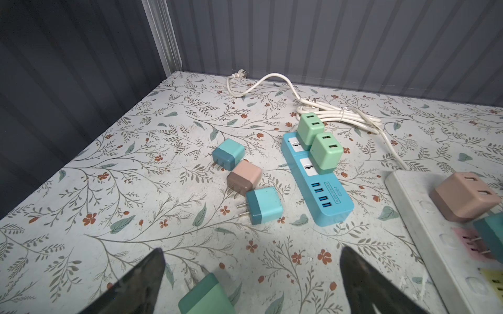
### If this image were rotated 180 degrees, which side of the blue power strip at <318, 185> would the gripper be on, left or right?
right

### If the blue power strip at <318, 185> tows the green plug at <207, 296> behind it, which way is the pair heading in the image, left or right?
right

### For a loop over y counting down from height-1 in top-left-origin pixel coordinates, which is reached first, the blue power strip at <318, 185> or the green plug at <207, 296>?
the green plug

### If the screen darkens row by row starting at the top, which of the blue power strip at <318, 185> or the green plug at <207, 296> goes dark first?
the blue power strip

